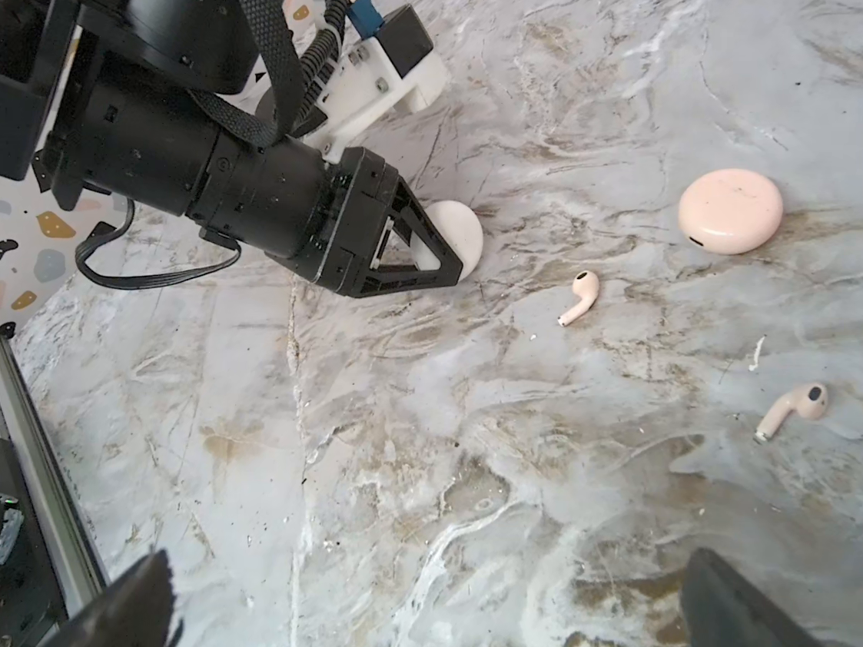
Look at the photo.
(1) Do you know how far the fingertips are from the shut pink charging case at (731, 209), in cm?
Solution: approx. 25.8 cm
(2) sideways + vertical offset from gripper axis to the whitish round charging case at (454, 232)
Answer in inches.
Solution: right: 0.8 in; down: 1.4 in
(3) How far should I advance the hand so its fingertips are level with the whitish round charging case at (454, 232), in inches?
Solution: approx. 9.8 in
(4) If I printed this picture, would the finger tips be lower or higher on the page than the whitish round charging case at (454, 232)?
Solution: lower
